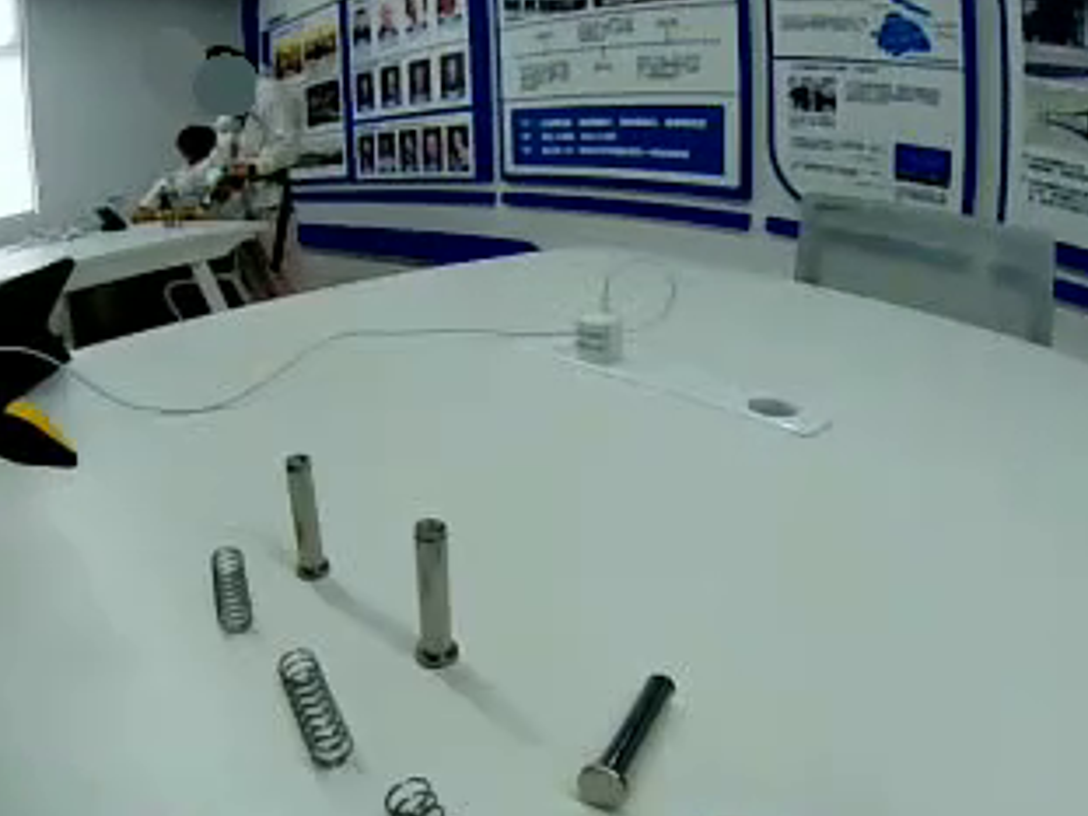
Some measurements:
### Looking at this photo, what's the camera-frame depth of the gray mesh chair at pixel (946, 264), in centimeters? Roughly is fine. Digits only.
90

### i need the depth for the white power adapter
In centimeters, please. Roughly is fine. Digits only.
61

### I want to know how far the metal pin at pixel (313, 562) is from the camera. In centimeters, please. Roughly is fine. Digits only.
34

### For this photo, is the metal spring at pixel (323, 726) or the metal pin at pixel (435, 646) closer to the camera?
metal spring

